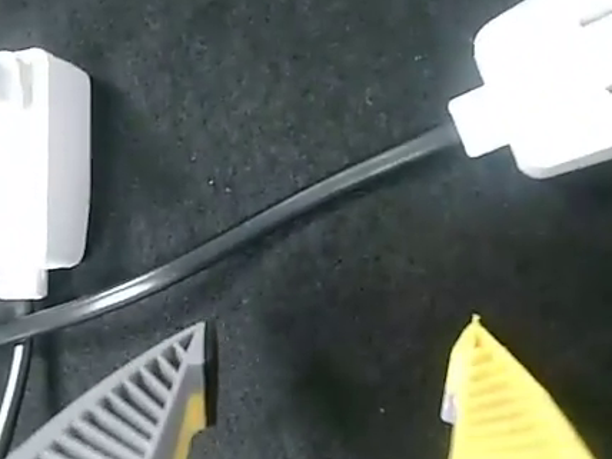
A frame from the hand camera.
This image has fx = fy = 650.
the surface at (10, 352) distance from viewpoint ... 15.6 cm
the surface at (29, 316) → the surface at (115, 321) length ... 2.3 cm
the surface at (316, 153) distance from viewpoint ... 14.0 cm
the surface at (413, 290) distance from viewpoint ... 13.1 cm
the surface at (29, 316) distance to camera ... 15.2 cm
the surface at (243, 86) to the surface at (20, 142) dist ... 5.1 cm
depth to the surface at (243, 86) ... 14.6 cm
